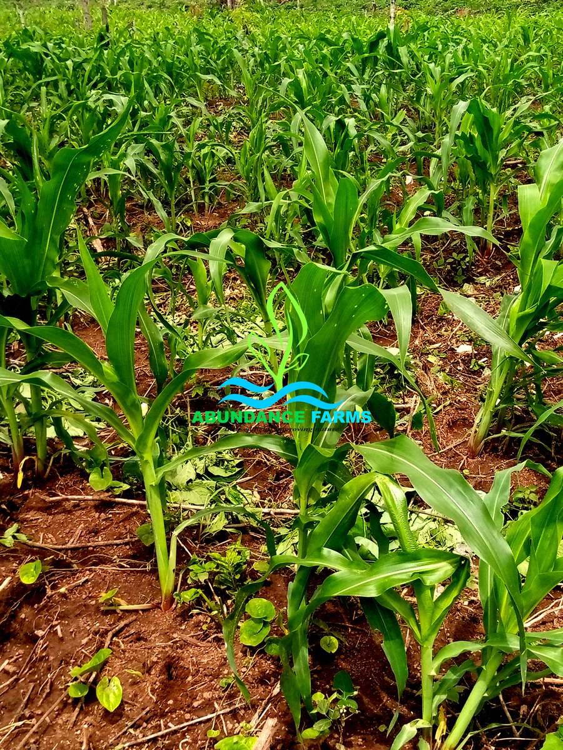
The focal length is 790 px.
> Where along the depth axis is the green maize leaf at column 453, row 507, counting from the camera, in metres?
Roughly 1.116 metres.
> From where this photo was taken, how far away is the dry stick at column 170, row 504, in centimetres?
166.2 centimetres, roughly.
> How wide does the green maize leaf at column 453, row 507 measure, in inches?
Best guess: 2.2 inches.
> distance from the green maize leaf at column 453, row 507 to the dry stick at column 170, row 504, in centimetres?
73.1 centimetres or so.
